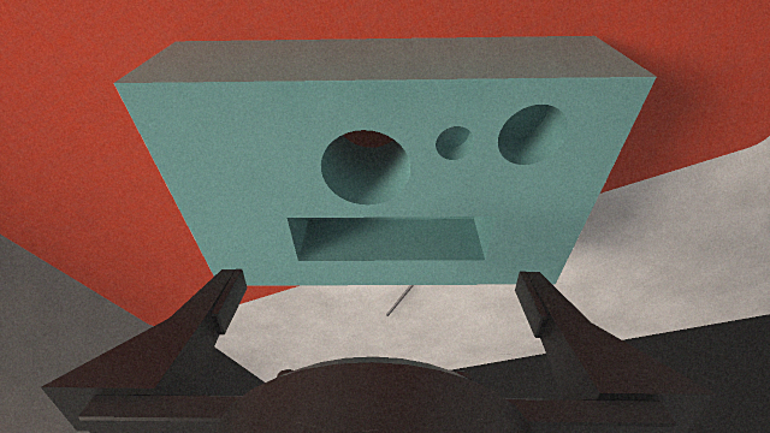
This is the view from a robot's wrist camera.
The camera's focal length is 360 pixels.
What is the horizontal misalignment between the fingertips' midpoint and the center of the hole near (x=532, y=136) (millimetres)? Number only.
69

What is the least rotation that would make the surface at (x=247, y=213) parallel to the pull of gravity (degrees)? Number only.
90

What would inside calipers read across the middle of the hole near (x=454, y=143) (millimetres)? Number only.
17

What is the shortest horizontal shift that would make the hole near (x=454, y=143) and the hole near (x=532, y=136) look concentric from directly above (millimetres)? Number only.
33

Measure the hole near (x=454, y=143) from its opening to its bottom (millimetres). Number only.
10

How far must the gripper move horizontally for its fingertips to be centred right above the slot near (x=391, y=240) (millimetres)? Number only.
39

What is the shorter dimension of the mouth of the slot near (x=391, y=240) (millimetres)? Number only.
34

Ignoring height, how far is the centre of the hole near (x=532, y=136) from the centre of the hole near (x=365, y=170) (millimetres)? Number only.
75

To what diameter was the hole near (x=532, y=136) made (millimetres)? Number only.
29

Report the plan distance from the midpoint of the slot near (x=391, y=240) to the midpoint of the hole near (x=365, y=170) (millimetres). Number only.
48

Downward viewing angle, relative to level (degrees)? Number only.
48

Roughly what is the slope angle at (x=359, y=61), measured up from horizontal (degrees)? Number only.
90

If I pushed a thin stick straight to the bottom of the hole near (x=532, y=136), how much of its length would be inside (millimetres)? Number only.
24

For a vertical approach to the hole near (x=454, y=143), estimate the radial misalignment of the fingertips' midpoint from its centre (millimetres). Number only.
38

